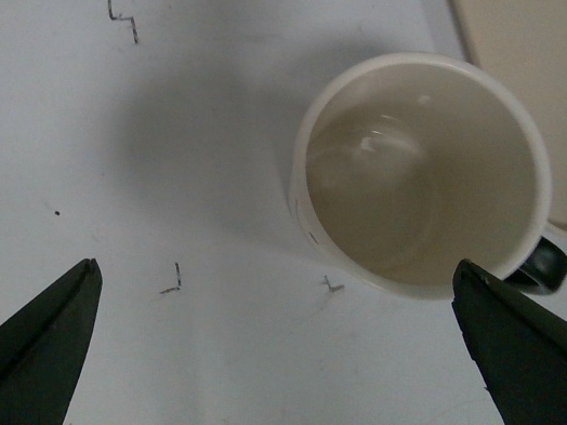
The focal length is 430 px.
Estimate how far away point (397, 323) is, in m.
0.233
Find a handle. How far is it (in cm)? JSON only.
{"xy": [542, 274], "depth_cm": 17.4}
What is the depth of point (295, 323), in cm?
23.5
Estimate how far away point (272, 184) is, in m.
0.249
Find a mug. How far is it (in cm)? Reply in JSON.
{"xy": [421, 171], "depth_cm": 24.7}
